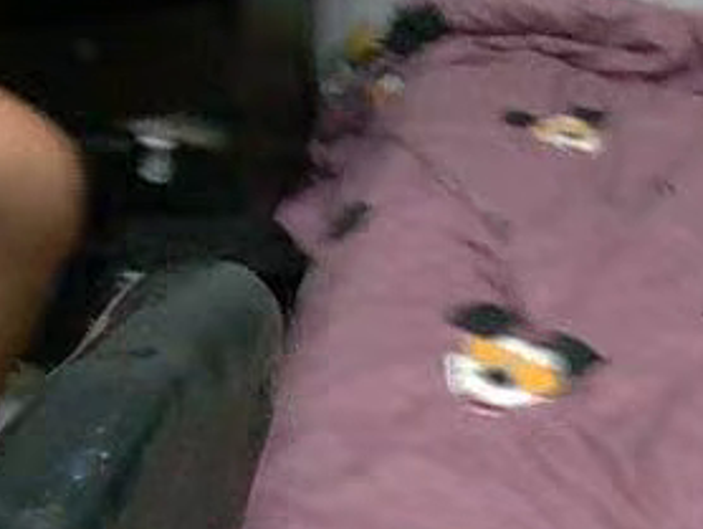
distance camera the spot at [238, 464]
Answer: 94 mm
Report the depth value at the spot at [345, 261].
Answer: 880 mm
Now find how far the spot at [410, 46] is from the spot at [345, 261].
Answer: 488 mm
Compared with the spot at [380, 246], is the spot at [410, 46] closer to the camera?
Answer: no
Please determine how far apart the spot at [691, 158] and the spot at [585, 6] are.
Answer: 299 mm
Give me the depth of the spot at [691, 158].
Answer: 1046 mm
Estimate the camera's range to the spot at [676, 525].
Answer: 588 mm
